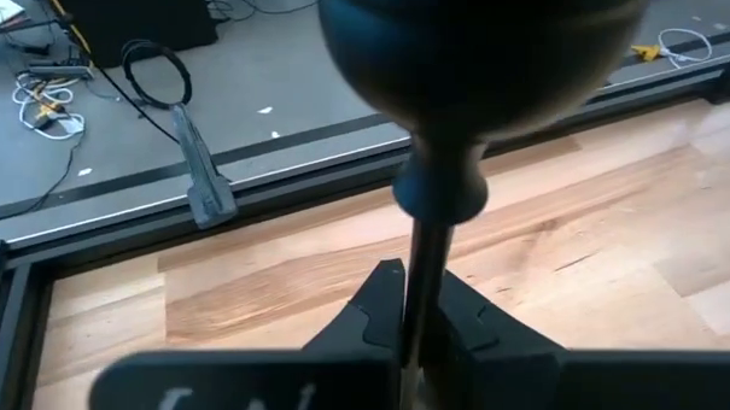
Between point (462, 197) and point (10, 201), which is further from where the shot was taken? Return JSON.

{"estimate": "point (10, 201)"}

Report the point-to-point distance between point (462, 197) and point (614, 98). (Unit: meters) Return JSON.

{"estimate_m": 0.301}

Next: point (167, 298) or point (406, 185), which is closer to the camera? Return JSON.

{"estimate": "point (406, 185)"}

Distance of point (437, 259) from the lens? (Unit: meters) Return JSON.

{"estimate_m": 0.069}

